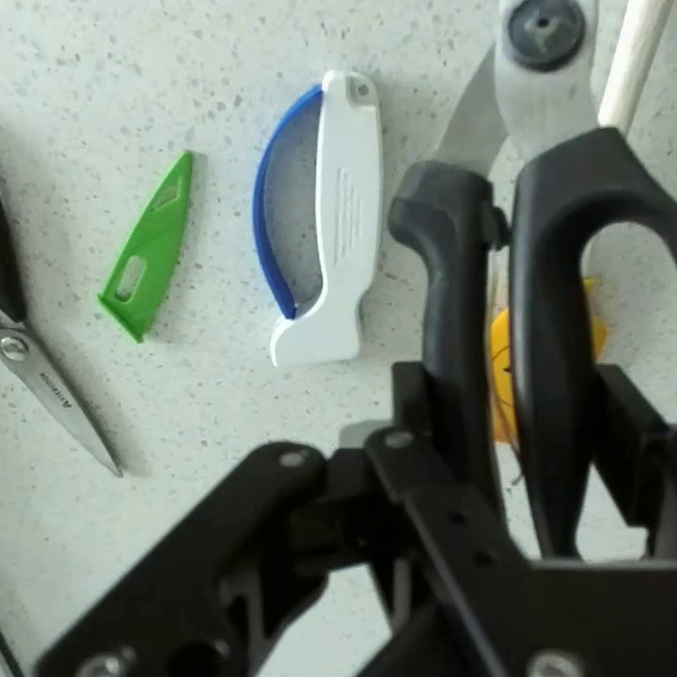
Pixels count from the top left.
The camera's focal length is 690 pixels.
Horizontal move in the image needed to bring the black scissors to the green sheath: left.
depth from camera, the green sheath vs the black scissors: farther
